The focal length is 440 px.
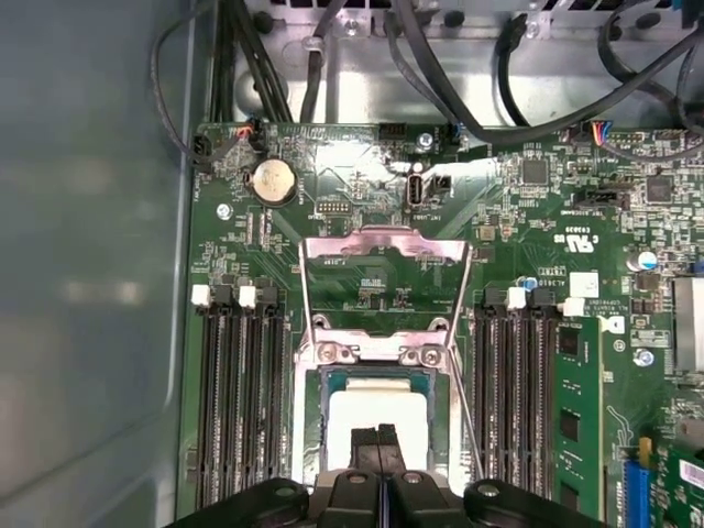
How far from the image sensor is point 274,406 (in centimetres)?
19.6

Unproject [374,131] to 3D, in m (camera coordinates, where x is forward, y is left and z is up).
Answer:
(0.209, -0.012, 0.066)

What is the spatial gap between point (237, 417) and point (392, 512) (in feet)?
0.369

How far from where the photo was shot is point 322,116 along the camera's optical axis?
0.226m

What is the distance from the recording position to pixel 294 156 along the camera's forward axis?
0.209m

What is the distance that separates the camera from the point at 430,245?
0.153 metres

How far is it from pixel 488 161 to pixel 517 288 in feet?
0.209

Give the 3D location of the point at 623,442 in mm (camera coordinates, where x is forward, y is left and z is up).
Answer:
(195, -123, -79)

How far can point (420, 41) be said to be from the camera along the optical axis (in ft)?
0.488

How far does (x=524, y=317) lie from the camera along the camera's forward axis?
0.193 metres

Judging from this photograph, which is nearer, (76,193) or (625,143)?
(76,193)

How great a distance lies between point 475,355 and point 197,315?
125 mm

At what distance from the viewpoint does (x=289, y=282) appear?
20.4 centimetres

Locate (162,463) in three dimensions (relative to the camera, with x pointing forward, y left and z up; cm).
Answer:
(18.9, 8.2, -8.5)

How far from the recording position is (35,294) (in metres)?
0.112

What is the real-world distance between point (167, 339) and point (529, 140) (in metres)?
0.190

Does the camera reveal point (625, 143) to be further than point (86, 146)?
Yes

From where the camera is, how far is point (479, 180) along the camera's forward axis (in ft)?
0.674

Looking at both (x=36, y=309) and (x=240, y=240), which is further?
(x=240, y=240)

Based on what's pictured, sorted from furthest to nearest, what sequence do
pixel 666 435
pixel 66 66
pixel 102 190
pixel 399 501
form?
pixel 666 435 > pixel 102 190 > pixel 66 66 > pixel 399 501

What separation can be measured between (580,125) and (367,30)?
0.379 feet

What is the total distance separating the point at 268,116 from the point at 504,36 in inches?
4.97

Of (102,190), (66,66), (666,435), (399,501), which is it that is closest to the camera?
(399,501)
